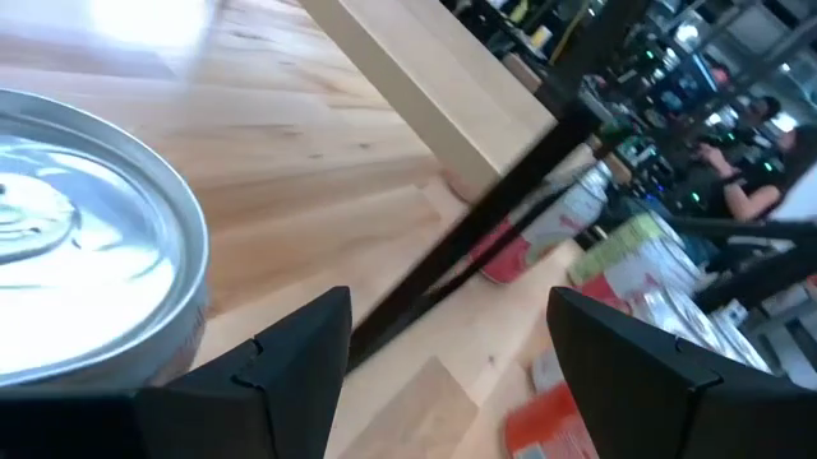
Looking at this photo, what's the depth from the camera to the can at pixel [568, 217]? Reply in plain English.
I'd say 34.7 centimeters.
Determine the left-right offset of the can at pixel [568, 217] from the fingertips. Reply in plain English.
12.1 centimeters to the right, approximately.
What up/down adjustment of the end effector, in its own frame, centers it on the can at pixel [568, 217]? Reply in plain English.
Go 5.1 centimeters down.
